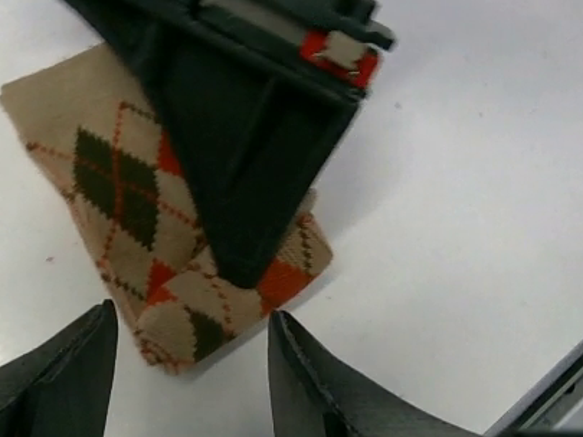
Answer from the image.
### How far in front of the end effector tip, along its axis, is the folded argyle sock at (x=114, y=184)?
About 7 cm.

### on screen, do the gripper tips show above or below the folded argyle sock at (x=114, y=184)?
Below.

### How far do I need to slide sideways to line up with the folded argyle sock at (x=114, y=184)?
Left by 3 cm.

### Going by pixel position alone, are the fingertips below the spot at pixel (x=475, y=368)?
No.

